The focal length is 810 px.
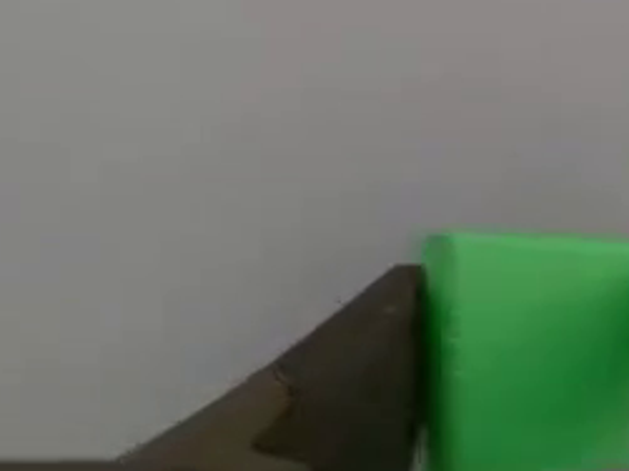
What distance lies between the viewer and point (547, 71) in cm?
12.2

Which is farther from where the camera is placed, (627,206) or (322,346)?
(627,206)

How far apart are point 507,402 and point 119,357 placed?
2.28 inches

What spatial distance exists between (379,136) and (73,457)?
0.063 meters

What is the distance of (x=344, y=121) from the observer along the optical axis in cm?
12.4

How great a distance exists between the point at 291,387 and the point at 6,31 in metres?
0.084

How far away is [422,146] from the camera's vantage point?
4.84 inches

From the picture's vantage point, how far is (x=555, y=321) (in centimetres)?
9.6

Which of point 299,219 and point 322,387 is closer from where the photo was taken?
point 322,387

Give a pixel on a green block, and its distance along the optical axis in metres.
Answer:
(552, 357), 0.095 metres

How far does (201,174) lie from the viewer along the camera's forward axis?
0.411 feet

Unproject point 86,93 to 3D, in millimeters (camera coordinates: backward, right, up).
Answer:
(-128, -33, 21)

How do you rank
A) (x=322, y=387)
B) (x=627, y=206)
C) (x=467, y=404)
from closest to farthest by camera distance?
(x=322, y=387)
(x=467, y=404)
(x=627, y=206)

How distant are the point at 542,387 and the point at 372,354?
0.028m

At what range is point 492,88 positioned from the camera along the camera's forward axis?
12.3 cm

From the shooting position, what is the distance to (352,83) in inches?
4.90

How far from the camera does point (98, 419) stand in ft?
0.407

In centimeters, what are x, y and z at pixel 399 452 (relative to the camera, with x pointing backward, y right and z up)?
(-8.7, 0.9, -2.3)
